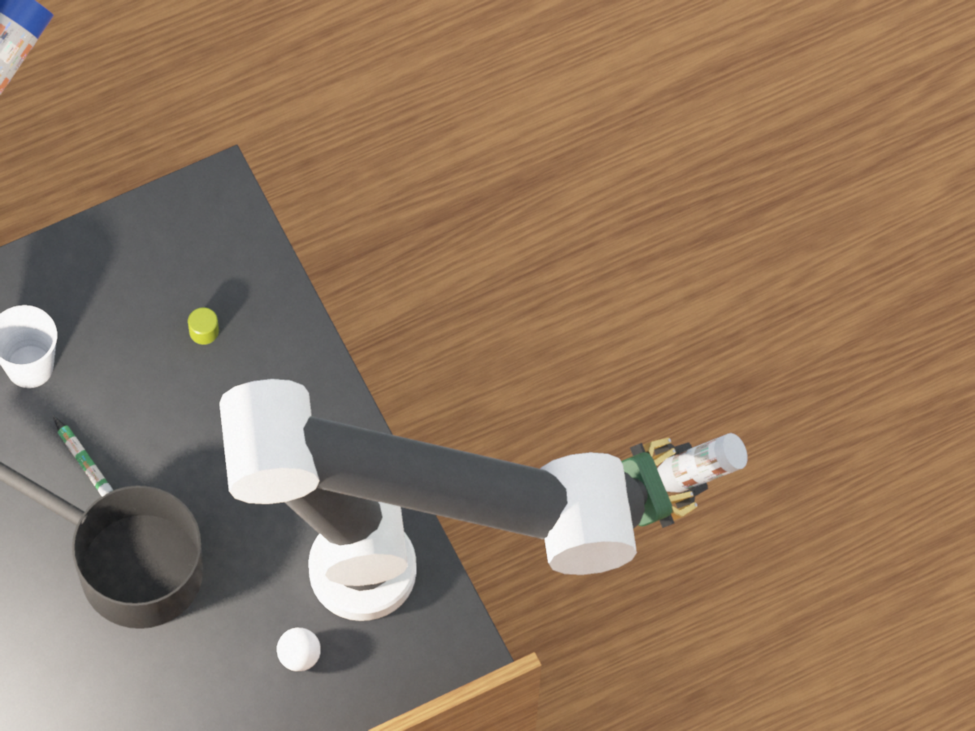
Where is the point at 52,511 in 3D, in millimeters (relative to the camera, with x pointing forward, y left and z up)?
(4739, 577, -193)

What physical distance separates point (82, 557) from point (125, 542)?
6.3 centimetres

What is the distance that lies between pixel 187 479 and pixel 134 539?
0.11m

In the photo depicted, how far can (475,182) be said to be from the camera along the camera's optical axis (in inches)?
230.18

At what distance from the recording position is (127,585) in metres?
4.79

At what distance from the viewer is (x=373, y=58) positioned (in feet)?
19.48

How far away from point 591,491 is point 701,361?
1.37 metres

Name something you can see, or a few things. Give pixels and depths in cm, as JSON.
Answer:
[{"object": "ball", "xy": [298, 649], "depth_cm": 470.1}, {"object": "cup", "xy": [27, 345], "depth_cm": 492.9}]

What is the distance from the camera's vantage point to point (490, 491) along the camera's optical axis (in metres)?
4.37

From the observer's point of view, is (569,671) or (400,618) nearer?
(400,618)

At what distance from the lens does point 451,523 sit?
5.60m

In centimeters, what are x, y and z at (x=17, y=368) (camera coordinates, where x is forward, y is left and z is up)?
(482.2, 63.5, -0.4)

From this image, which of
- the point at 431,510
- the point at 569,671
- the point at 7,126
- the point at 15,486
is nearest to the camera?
the point at 431,510

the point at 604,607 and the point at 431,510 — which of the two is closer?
the point at 431,510

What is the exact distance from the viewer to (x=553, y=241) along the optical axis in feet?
19.04

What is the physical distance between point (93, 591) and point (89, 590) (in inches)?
0.42

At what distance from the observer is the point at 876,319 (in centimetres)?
575.6

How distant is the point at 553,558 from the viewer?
4386mm
